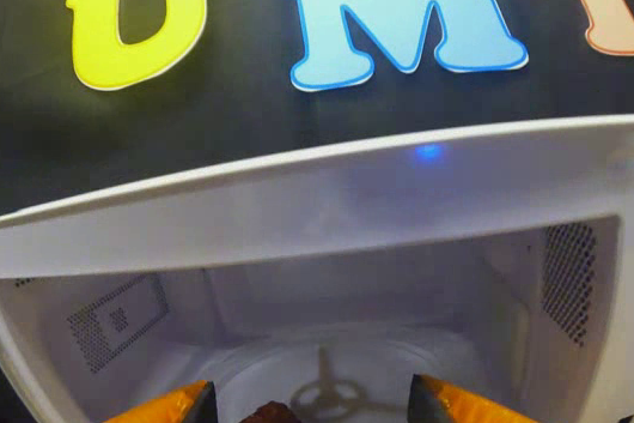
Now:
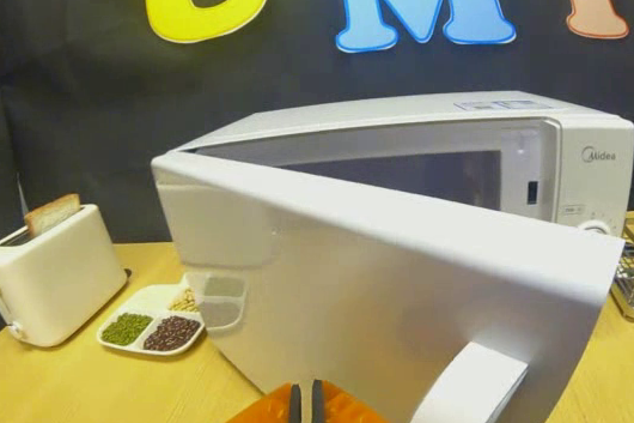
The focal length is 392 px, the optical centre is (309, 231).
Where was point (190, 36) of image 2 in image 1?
[116, 81]
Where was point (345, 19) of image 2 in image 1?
[302, 47]
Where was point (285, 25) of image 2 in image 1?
[228, 61]
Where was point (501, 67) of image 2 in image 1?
[513, 100]
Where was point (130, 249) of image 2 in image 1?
hidden
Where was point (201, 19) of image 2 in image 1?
[128, 59]
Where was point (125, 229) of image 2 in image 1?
hidden
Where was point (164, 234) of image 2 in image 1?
hidden
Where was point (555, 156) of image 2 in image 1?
out of view
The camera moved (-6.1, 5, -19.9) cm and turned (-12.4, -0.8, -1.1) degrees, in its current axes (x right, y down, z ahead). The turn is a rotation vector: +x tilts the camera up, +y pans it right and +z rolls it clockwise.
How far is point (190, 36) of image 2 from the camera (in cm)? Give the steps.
Same point in image 1: (116, 81)
Lens distortion: too large to triangulate
Depth by eye: about 65.7 cm
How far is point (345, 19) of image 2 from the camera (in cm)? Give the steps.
Same point in image 1: (302, 47)
Lens distortion: too large to triangulate
Depth by eye: about 60.8 cm
